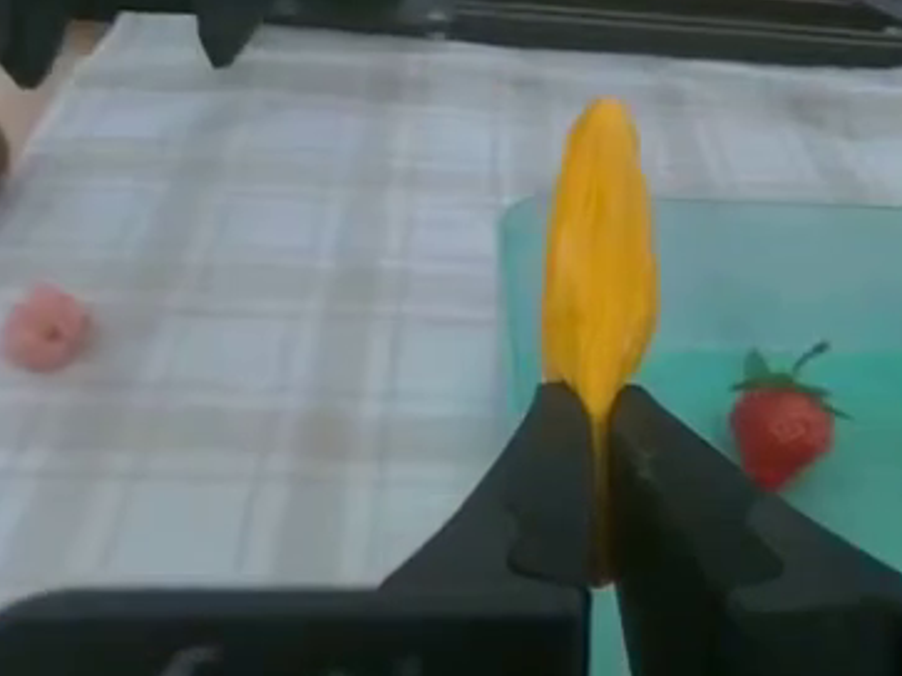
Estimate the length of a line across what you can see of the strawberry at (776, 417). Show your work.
True size ≈ 3.5 cm
Opposite edges: (730, 423), (839, 411)
Apparent size = √((839 - 730)² + (423 - 411)²) = 110 px
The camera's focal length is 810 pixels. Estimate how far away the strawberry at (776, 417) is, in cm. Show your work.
Distance from the camera = focal length · true size / apparent size = 810 · 3.5 / 110 = 25.8 cm
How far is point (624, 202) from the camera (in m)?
0.11
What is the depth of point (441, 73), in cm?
44.5
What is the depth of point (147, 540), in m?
0.24
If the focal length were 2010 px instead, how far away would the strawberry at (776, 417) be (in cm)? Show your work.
Distance from the camera = focal length · true size / apparent size = 2010 · 3.5 / 110 = 64.0 cm
